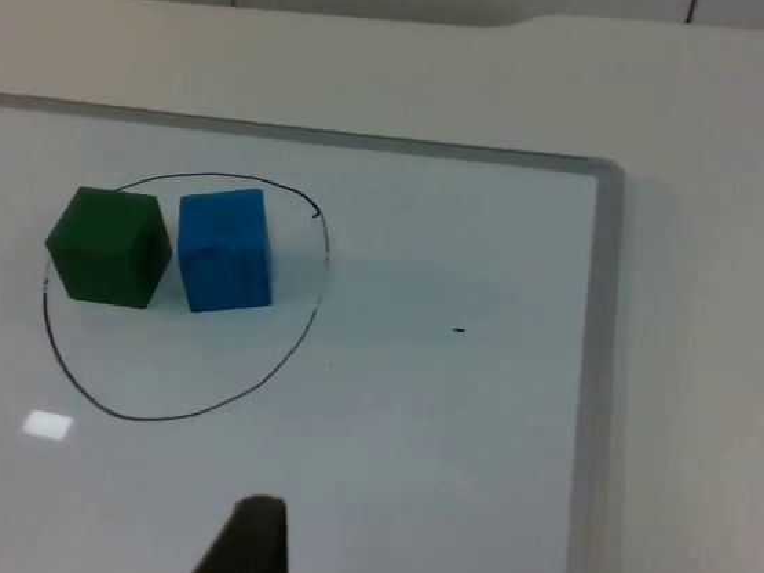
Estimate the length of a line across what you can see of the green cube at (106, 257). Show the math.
Physical span ~ 6.6 cm
Endpoints: (101, 301), (116, 192)
Span in the image = sqrt((116 - 101)**2 + (301 - 192)**2) = 110 px
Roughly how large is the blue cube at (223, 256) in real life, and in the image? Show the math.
Physical span ~ 6.9 cm
Endpoints: (217, 193), (228, 309)
Span in the image = sqrt((228 - 217)**2 + (309 - 193)**2) = 117 px
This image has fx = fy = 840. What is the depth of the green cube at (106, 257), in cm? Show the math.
Depth = focal length * physical span / span in the image = 840 * 6.6 / 110 = 50.4 cm
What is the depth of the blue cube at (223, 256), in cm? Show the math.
Depth = focal length * physical span / span in the image = 840 * 6.9 / 117 = 49.5 cm
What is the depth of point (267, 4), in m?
0.787
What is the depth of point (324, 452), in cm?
44.0
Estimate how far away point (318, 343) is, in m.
0.488
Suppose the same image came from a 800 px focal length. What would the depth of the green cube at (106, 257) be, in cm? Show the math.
Depth = focal length * physical span / span in the image = 800 * 6.6 / 110 = 48.0 cm
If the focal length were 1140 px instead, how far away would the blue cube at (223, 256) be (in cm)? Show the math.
Depth = focal length * physical span / span in the image = 1140 * 6.9 / 117 = 67.2 cm
